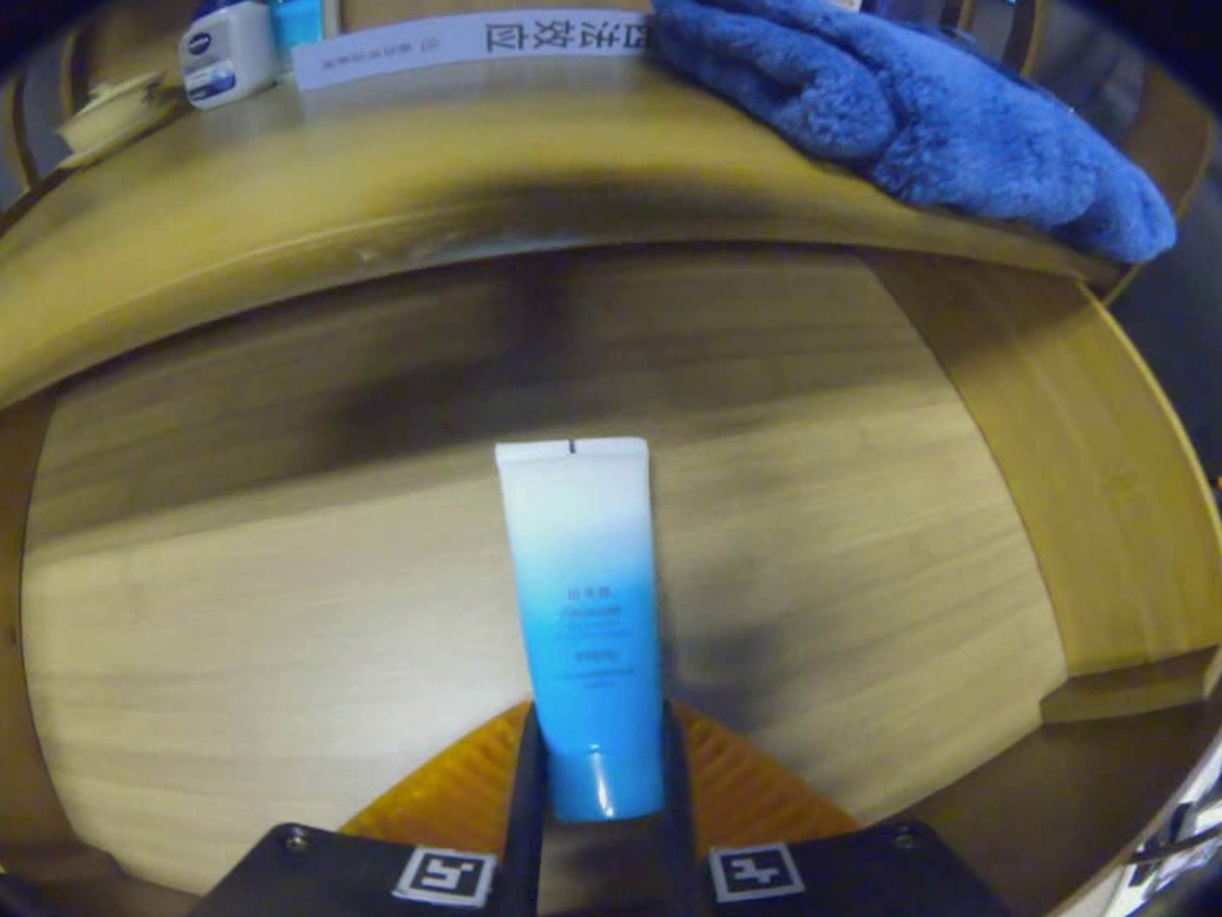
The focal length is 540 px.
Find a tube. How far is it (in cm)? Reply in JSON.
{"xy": [583, 695], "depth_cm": 12.8}
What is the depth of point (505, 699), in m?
0.15
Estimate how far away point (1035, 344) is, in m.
0.17
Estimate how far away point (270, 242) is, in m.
0.07
